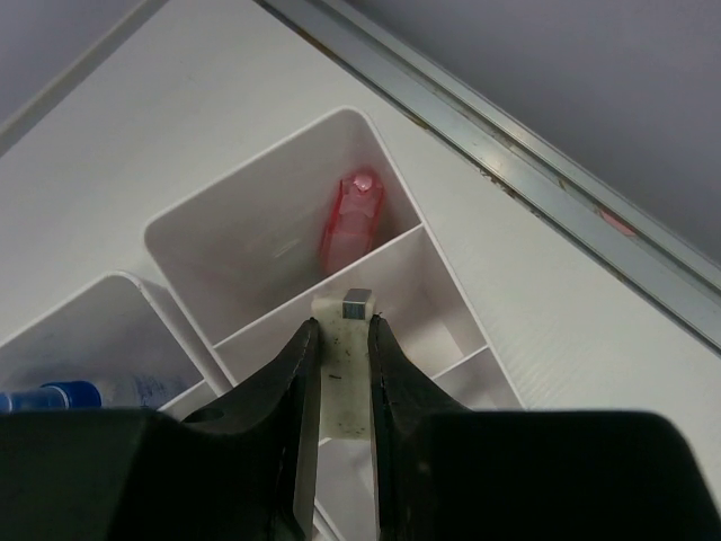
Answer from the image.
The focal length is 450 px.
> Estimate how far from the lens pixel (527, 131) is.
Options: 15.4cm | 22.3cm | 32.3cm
32.3cm
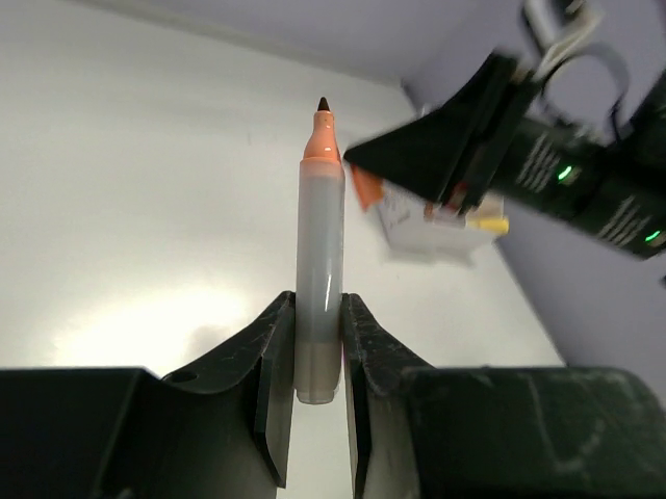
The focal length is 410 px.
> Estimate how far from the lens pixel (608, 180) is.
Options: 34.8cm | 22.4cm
22.4cm
